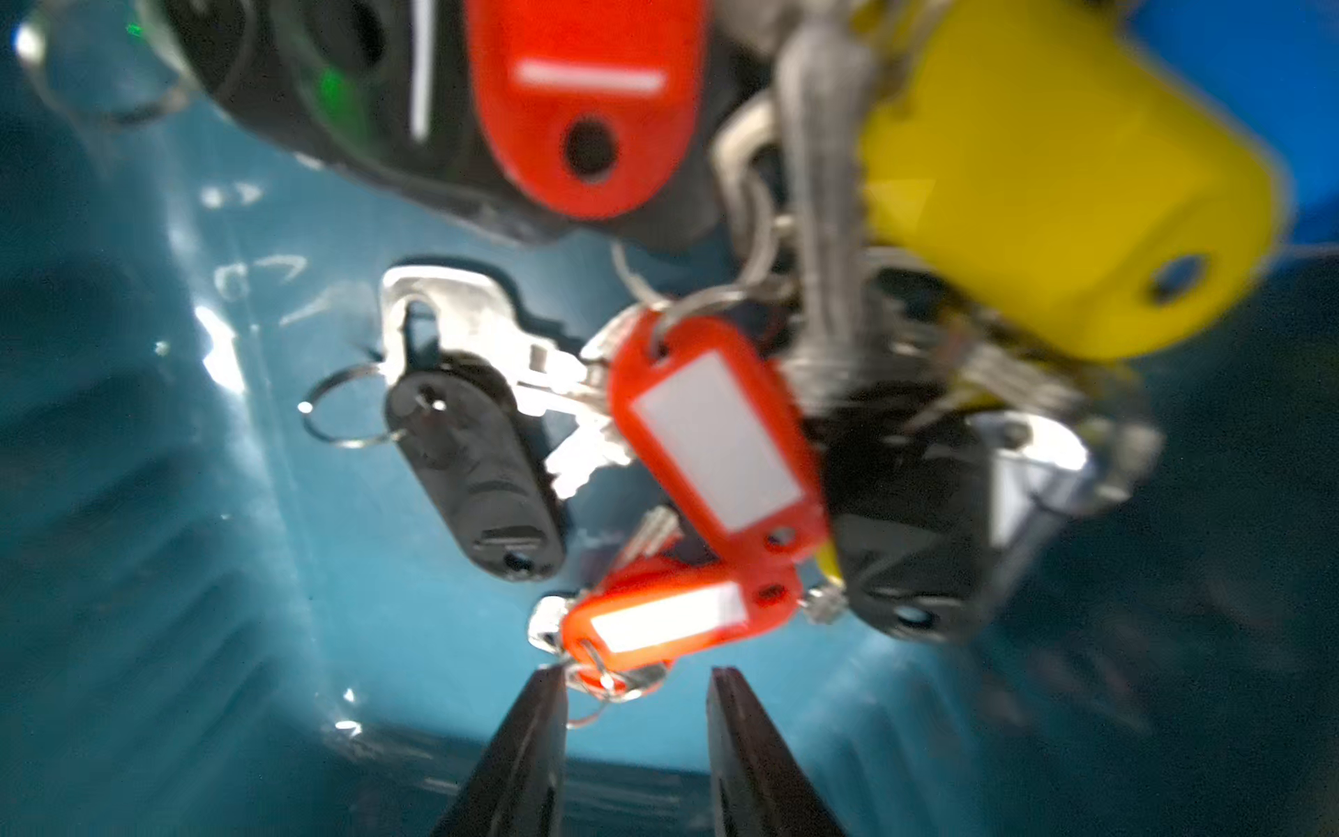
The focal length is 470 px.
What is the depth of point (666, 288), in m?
0.07
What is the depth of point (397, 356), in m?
0.07
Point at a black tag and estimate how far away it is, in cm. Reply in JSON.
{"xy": [478, 471], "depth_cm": 7.9}
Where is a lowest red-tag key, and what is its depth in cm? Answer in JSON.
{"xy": [667, 615], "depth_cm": 9.0}
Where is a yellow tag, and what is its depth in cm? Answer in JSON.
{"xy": [1051, 181], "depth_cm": 4.5}
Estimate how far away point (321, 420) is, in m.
0.08
